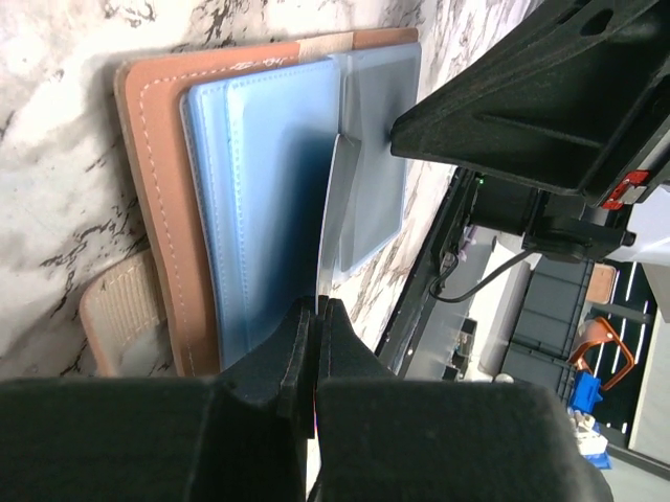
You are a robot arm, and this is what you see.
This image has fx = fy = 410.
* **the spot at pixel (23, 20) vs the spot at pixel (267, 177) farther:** The spot at pixel (267, 177).
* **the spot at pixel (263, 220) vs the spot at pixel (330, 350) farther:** The spot at pixel (263, 220).
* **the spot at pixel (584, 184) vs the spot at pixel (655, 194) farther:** The spot at pixel (655, 194).
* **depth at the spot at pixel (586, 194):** 168 mm.
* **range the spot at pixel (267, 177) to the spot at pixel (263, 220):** 12 mm.
